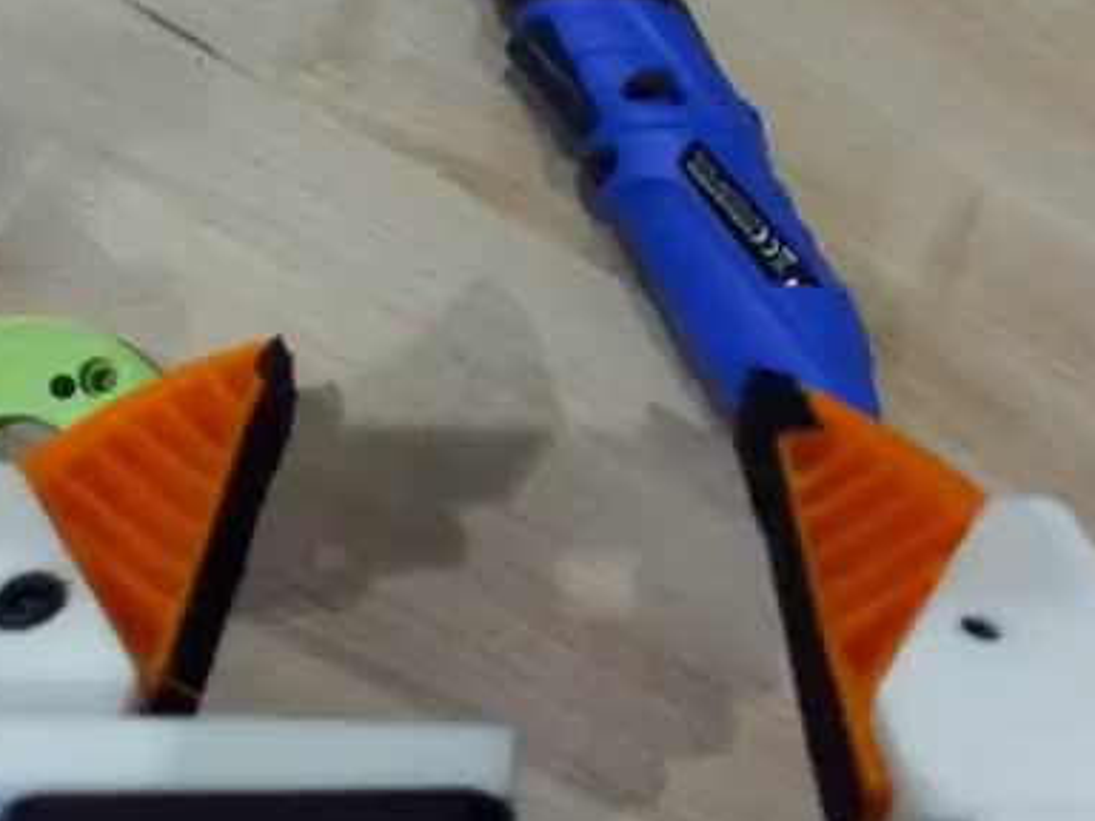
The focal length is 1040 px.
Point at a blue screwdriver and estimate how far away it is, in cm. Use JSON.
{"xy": [648, 132], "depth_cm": 28.3}
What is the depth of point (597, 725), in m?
0.297
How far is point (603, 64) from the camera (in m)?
0.286
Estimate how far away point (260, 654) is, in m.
0.281
